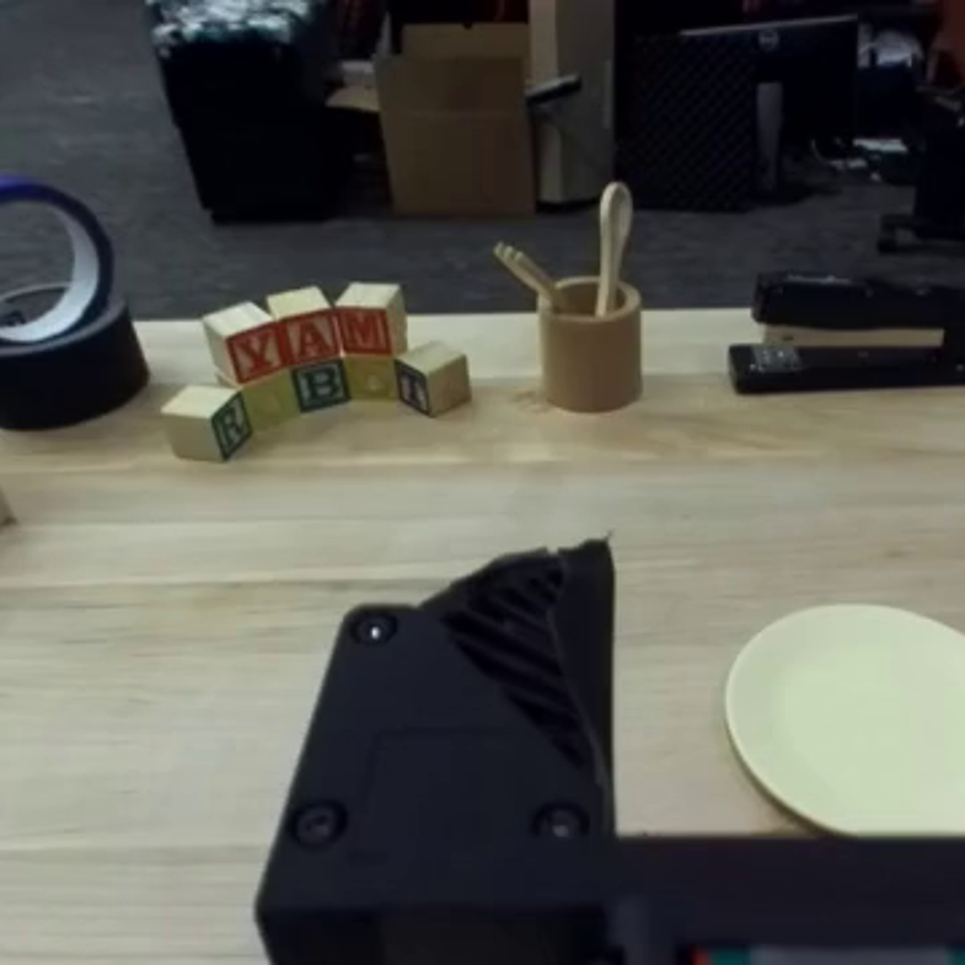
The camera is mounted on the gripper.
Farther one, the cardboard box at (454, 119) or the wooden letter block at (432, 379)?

cardboard box

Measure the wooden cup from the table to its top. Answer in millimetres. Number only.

58

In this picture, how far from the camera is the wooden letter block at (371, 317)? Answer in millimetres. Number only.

542

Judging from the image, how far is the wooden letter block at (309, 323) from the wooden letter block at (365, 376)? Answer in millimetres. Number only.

45

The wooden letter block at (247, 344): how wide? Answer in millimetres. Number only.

37

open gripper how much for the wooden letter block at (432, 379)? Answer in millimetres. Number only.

43

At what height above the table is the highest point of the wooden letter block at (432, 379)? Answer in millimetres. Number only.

32

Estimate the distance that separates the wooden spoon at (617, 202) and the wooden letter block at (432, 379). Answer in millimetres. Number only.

144

